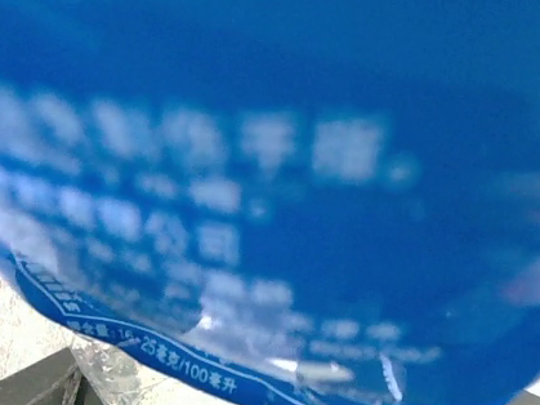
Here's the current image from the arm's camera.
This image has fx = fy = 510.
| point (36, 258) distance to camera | 5.0 centimeters. |
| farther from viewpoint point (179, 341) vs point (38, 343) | Point (38, 343). |
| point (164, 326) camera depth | 5.2 centimeters. |
